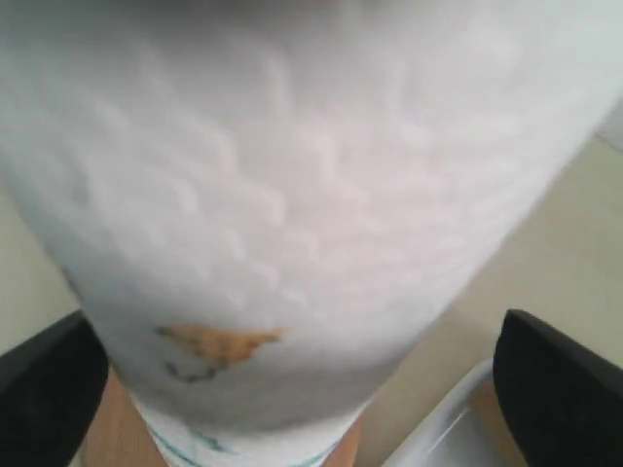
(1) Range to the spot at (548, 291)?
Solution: 32 cm.
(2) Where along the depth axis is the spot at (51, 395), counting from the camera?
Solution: 9 cm.
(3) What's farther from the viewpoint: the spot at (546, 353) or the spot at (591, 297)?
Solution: The spot at (591, 297).
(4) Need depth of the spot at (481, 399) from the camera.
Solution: 23 cm.
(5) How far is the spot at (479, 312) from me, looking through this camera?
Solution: 30 cm.
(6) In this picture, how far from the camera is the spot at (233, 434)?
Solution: 10 cm.
